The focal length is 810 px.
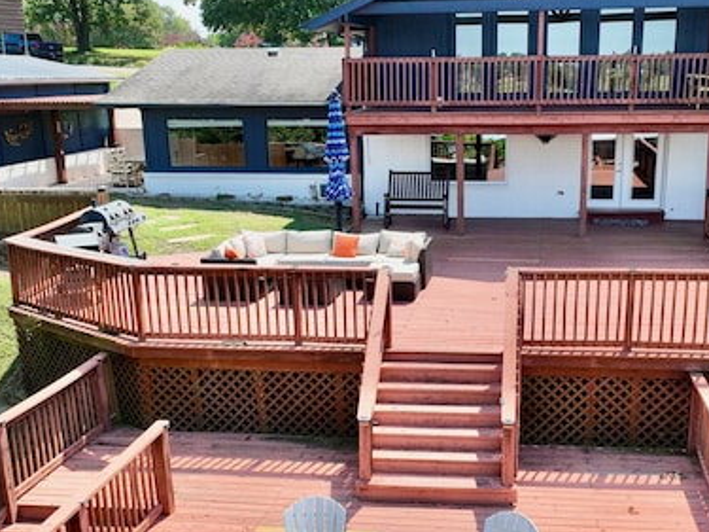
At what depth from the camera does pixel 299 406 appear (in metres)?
9.99

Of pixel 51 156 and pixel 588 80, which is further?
pixel 51 156

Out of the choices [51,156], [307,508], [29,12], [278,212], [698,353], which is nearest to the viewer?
[307,508]

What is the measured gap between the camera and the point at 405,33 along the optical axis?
17107 millimetres

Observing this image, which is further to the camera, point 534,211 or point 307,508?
point 534,211

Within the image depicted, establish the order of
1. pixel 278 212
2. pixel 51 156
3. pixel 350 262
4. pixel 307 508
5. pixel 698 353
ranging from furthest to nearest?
pixel 51 156, pixel 278 212, pixel 350 262, pixel 698 353, pixel 307 508

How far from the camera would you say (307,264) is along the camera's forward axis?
1181 cm

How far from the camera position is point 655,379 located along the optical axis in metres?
9.00

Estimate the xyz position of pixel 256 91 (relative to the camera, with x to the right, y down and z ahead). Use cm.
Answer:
(-267, -479, 2306)

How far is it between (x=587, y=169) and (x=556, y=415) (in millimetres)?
6890

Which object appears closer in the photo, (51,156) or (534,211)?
(534,211)

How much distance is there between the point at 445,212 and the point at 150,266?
7862 millimetres

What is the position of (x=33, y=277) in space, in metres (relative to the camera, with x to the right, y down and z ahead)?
(-4.25, 0.17, 11.27)

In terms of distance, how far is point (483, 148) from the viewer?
17.5m

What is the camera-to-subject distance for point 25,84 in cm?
2615

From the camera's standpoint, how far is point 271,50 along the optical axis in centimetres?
2594

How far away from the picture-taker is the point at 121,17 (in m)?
57.4

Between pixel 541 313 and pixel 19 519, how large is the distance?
6.21 m

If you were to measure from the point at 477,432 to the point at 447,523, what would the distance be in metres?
1.25

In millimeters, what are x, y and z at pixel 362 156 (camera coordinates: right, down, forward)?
(194, -2426, 18221)

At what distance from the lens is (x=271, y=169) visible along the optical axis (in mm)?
23170

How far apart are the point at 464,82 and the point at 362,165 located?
3438 millimetres

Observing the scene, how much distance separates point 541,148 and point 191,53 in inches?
529
